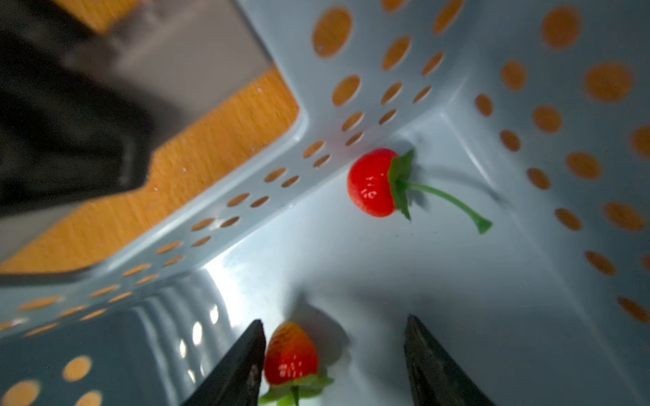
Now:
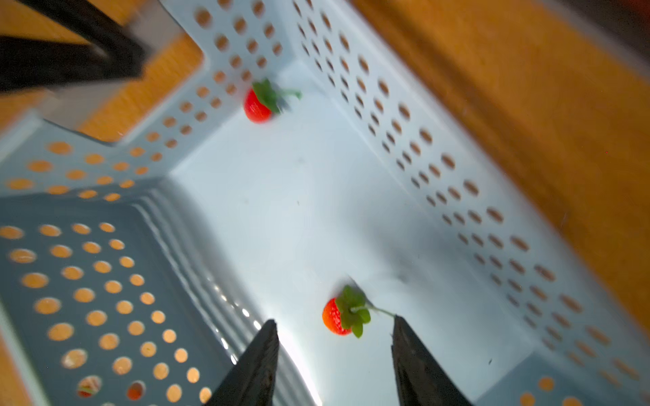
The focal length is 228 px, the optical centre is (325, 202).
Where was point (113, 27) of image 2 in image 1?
moved
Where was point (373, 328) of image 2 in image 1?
out of view
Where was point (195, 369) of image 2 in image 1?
out of view
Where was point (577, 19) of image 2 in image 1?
out of view
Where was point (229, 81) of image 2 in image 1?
[324, 151]
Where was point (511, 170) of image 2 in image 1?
out of view
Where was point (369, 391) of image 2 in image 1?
out of view
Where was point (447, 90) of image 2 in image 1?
out of view
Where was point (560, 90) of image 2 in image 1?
out of view
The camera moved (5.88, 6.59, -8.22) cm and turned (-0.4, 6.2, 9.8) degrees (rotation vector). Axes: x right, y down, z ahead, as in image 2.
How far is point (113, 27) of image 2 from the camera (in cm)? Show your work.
Same point in image 1: it moved, so can't triangulate
Depth by eye ~ 10.4 cm
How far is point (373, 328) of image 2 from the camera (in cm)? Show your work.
Same point in image 1: out of view, so can't triangulate
Depth by eye ~ 17.3 cm
